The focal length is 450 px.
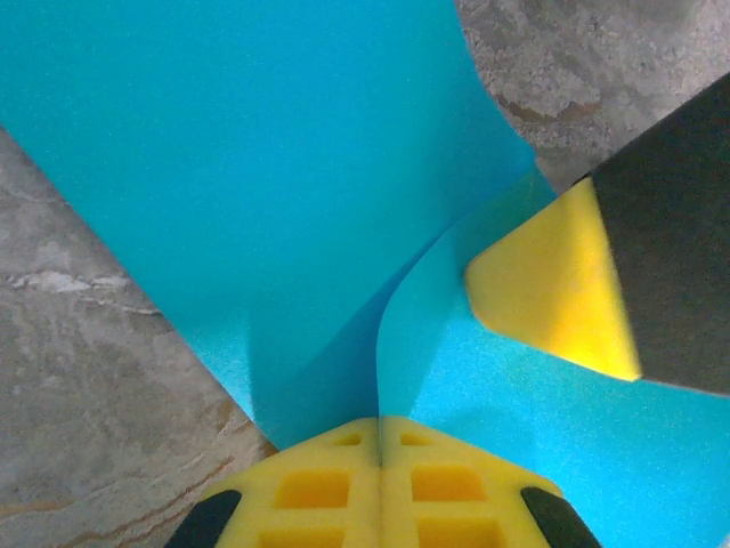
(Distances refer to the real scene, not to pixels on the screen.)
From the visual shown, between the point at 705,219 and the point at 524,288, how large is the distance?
0.03 meters

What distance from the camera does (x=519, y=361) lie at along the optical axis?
111mm

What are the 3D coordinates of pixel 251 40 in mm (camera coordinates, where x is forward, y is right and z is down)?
(93, -25, -49)

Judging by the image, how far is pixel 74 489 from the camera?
75 mm

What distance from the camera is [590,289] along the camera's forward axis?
7.6cm

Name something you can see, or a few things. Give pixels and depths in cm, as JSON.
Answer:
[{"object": "curled paper", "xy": [251, 171], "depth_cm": 9.1}]

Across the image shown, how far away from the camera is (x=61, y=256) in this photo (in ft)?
0.26

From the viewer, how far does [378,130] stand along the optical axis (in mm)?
104

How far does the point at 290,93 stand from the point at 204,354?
57mm

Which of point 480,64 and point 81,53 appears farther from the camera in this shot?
point 480,64

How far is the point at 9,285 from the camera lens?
7.5 centimetres

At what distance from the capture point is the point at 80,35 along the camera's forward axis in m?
0.08

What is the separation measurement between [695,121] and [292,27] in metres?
0.08

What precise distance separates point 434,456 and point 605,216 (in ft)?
0.16

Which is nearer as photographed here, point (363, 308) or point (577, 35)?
point (363, 308)

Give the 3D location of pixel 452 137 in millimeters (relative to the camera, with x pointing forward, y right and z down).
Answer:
(112, 20, -34)

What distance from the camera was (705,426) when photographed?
135 mm

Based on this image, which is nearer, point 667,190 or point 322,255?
point 667,190
